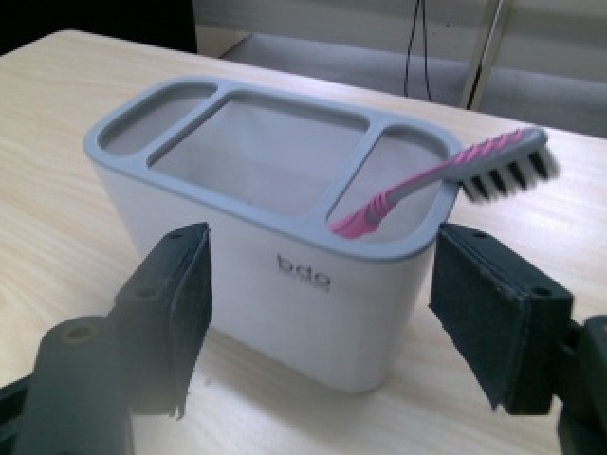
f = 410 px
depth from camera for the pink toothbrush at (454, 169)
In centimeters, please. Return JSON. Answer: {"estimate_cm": 13.9}
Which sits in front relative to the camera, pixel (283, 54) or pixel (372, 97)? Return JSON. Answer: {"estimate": "pixel (372, 97)"}
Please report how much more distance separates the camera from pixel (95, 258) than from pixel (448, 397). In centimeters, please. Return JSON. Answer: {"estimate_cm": 6.7}
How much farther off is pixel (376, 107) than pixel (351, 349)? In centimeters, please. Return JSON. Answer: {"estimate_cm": 23.0}
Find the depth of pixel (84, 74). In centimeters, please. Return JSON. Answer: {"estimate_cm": 47.3}
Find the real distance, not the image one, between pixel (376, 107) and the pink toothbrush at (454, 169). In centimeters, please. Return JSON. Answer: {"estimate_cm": 27.9}
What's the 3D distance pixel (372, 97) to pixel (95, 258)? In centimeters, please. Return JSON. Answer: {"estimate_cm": 29.3}
